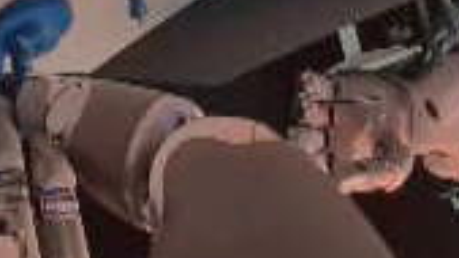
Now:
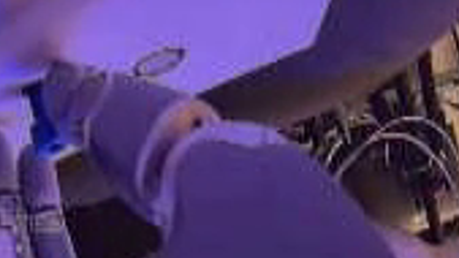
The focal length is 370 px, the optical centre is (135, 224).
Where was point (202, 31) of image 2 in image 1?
out of view
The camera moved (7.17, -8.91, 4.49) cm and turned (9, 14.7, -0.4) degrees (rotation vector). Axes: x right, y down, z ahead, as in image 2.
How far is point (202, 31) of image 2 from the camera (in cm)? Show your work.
In image 1: out of view, so can't triangulate
Depth by eye ≈ 14.0 cm
